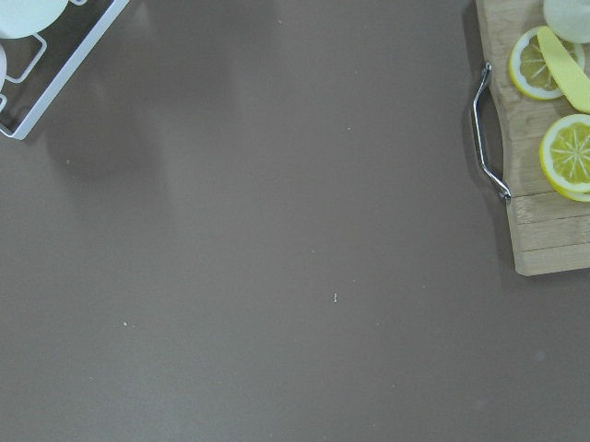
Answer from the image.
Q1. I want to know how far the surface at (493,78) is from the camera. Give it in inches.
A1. 13.7 inches

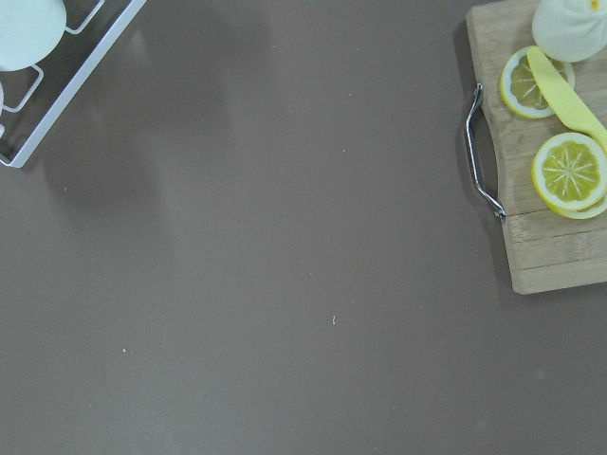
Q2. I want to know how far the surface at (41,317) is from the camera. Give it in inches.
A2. 15.6 inches

